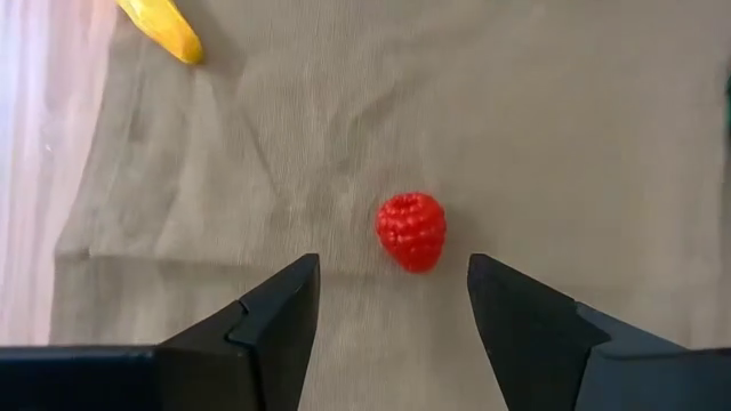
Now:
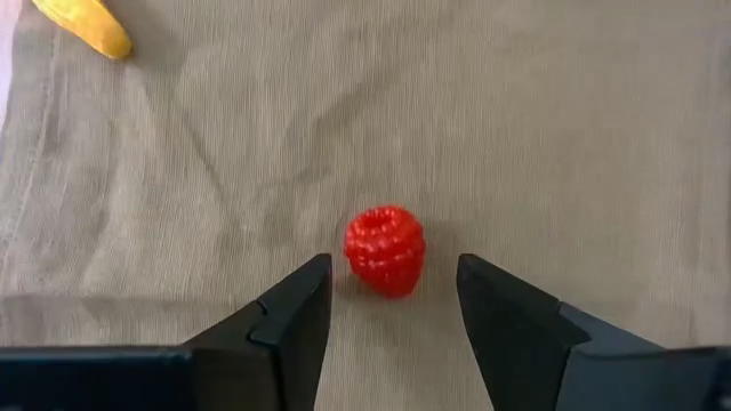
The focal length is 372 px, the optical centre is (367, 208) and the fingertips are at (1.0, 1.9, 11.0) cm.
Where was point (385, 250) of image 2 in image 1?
[412, 228]
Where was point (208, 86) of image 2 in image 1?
[263, 86]
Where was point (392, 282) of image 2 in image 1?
[416, 256]
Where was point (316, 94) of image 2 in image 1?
[355, 95]
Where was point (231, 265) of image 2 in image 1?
[278, 238]
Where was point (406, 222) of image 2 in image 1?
[430, 205]
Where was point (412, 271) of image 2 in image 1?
[435, 247]
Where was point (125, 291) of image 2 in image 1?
[190, 255]
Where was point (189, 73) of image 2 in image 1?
[248, 77]
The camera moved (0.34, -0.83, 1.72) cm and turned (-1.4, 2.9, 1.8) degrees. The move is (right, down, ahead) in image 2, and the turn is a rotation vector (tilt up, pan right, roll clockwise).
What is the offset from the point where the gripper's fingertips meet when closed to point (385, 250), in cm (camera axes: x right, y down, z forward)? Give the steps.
Match in image 1: (412, 228)
Lens distortion: small
Without the rotation = (412, 228) rotated by (1.4, -2.9, -1.8) degrees = (393, 218)
Shift in y = 218 - 250 = -32 px
Pixels from centre = 218 - 208 = 10 px
Depth = (focal length * move down - pixels from centre * move ahead) / shift = (372 * (-0.83) - 10 * 1.72) / (-32) = (-308.76 - 17.2) / (-32) = -325.96 / (-32) = 10.2 cm
Right of the camera = (x - centre x) * depth / focal length = (385 - 367) * 10.2 / 372 = 0.5 cm
Down from the camera = (y - centre y) * depth / focal length = (250 - 208) * 10.2 / 372 = 1.2 cm
From the fingertips = (right, down, depth) - fingertips = (0.5, 1.2, 10.2) - (1.0, 1.9, 11.0) = (-0.5, -0.7, -0.8) cm
Would the fingertips close on that exact spot? yes
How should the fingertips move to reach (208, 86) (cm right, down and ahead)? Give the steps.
Match in image 1: (263, 86)
Lens distortion: small
Without the rotation = (263, 86) rotated by (1.4, -2.9, -1.8) degrees = (237, 78)
Shift in x = 237 - 208 = 29 px
Pixels from centre = 237 - 367 = -130 px
Depth = (focal length * move right - pixels from centre * move ahead) / shift = (372 * 0.34 - (-130) * 1.72) / 29 = (126.48 - (-223.6)) / 29 = 350.08 / 29 = 12.1 cm
Right of the camera = (x - centre x) * depth / focal length = (208 - 367) * 12.1 / 372 = -5.2 cm
Down from the camera = (y - centre y) * depth / focal length = (86 - 208) * 12.1 / 372 = -4.0 cm
From the fingertips = (right, down, depth) - fingertips = (-5.2, -4.0, 12.1) - (1.0, 1.9, 11.0) = (-6.2, -5.9, 1.1) cm
Would the fingertips close on that exact spot? no
